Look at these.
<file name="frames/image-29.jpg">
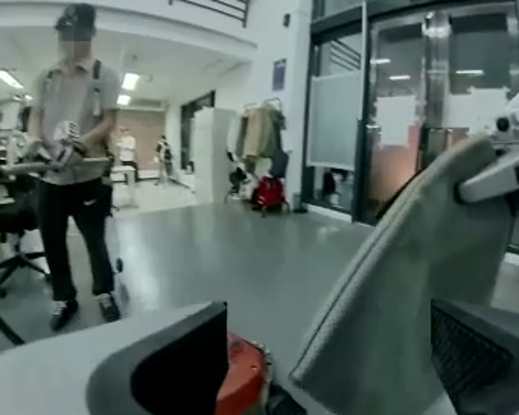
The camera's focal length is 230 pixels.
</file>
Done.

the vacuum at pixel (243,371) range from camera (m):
0.47
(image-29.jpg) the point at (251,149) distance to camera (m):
2.96
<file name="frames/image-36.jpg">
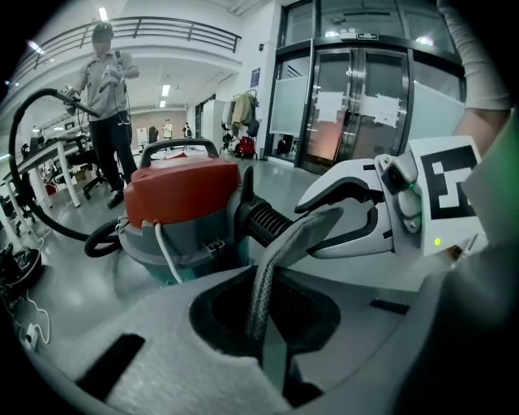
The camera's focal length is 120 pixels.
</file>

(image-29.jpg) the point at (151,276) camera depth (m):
1.79
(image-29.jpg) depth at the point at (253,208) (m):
3.64
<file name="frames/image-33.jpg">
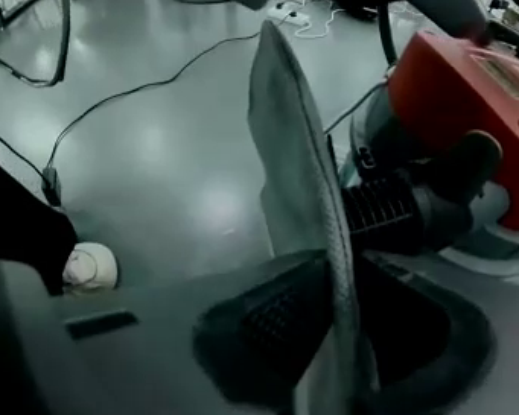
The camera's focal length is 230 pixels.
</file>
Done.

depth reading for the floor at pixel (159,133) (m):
0.70
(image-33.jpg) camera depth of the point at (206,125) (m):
0.69
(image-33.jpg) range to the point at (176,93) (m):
0.76
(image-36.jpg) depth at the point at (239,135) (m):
2.96
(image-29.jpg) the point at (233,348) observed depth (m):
0.54
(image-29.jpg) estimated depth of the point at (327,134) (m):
2.97
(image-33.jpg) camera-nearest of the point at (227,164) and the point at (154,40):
point at (227,164)
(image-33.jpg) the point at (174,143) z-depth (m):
0.68
